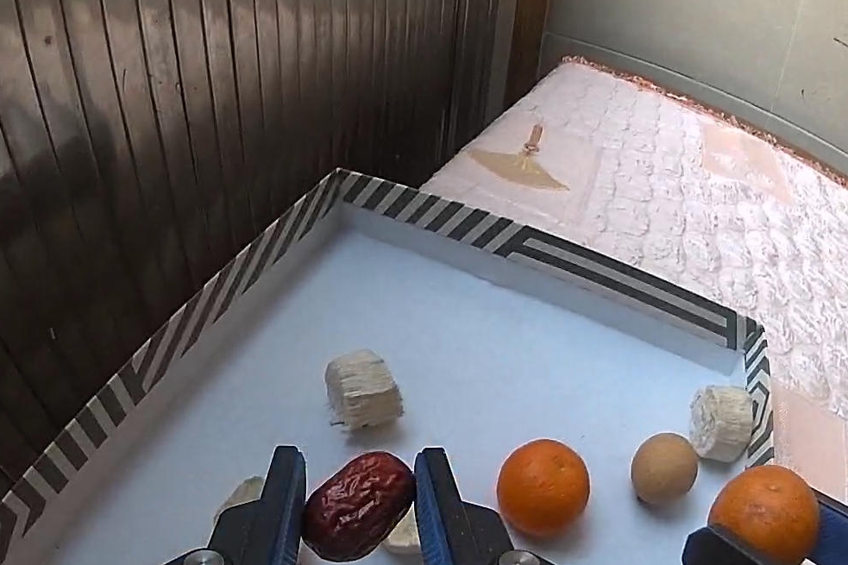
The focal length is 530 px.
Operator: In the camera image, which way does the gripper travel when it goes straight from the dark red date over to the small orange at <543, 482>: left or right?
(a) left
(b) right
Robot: (b)
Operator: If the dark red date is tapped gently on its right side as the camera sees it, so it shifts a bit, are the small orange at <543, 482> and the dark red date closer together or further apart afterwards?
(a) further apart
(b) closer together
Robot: (a)
